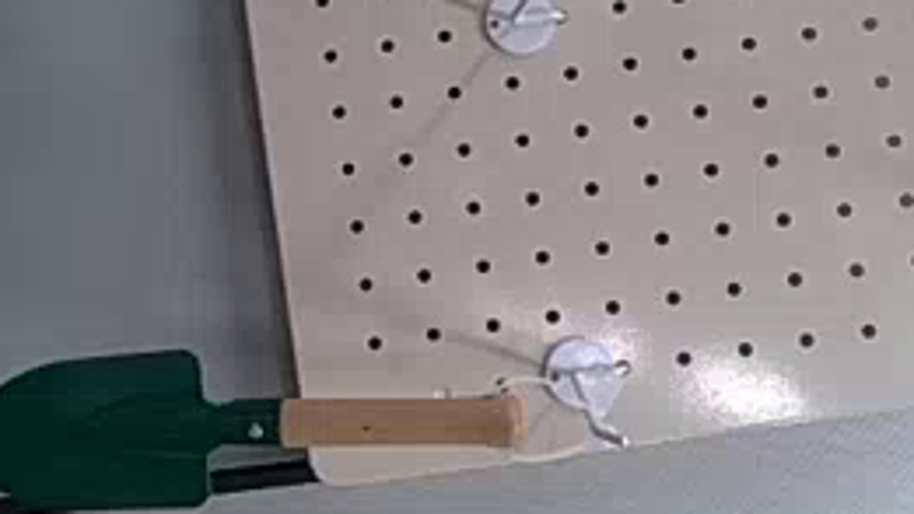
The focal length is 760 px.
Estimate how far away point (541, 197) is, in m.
0.369
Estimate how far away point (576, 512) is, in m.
0.386
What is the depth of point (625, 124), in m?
0.368
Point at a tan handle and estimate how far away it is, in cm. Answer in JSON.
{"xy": [323, 421], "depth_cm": 28.7}
